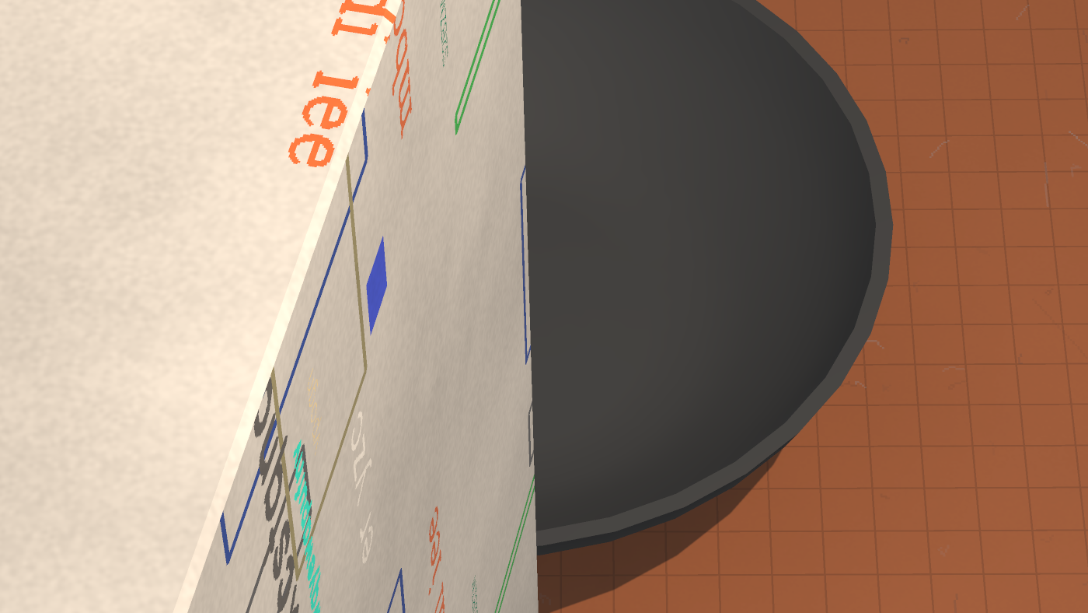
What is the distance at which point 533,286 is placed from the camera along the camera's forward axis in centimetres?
65.1

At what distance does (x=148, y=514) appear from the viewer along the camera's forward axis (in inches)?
10.26

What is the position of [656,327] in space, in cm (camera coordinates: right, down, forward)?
(2.0, 0.4, 64.4)

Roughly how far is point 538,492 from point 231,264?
34.8 cm

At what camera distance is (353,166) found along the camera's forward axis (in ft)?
0.94

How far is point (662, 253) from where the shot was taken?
65.5cm

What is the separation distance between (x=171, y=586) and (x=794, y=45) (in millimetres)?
402

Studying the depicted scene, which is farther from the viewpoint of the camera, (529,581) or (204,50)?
(529,581)

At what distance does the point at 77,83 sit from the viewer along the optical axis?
287mm

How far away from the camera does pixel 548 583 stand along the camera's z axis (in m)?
0.61

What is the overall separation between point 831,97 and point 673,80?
1.47 inches

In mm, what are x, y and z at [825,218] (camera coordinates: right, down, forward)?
(50, -16, 637)

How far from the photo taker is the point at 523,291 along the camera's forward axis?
1.250ft

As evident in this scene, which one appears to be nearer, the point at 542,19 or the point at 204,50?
the point at 204,50

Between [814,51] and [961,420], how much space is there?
0.236ft

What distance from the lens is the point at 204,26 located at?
291 millimetres

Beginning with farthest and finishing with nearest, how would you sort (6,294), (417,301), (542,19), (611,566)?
1. (542,19)
2. (611,566)
3. (417,301)
4. (6,294)

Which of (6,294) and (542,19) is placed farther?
(542,19)

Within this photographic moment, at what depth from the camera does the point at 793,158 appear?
2.124 ft

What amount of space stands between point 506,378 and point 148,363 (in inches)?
4.46

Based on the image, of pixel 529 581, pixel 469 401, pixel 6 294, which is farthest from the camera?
pixel 529 581

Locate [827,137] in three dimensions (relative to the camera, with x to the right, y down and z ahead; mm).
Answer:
(51, -30, 641)
